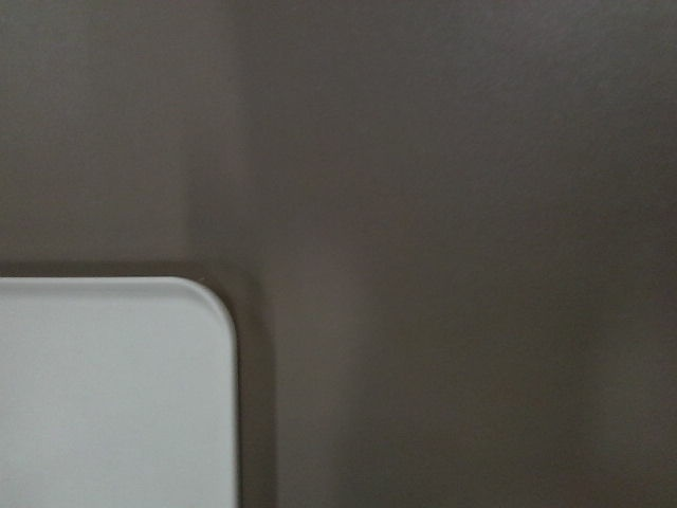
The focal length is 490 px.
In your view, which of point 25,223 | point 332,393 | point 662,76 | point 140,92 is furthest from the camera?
point 25,223

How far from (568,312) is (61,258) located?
268mm

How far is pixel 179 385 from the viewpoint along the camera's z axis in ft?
0.841

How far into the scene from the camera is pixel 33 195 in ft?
0.933

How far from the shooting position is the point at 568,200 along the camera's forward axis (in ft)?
0.680

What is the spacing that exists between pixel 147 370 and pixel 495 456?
18.0cm

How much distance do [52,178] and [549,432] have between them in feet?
0.955

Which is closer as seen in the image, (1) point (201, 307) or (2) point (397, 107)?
(2) point (397, 107)

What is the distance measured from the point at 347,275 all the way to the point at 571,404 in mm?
113

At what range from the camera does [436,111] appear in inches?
8.66

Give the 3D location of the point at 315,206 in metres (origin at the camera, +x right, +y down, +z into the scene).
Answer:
(-0.012, -0.022, 0.238)

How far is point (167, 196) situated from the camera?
10.21 inches

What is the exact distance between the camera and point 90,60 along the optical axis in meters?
0.269

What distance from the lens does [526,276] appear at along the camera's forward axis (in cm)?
21.3

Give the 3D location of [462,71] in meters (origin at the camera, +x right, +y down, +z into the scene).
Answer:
(0.054, -0.080, 0.216)

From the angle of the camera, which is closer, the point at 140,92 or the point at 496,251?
the point at 496,251

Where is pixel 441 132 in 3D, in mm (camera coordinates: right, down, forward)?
(46, -54, 220)

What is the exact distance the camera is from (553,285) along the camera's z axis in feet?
0.691

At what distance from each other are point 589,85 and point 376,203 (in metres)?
0.102

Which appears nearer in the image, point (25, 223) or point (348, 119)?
point (348, 119)

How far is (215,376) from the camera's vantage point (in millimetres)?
251

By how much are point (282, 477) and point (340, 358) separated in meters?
0.071

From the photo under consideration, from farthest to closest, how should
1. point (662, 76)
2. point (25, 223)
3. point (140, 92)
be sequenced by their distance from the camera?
point (25, 223) > point (140, 92) > point (662, 76)
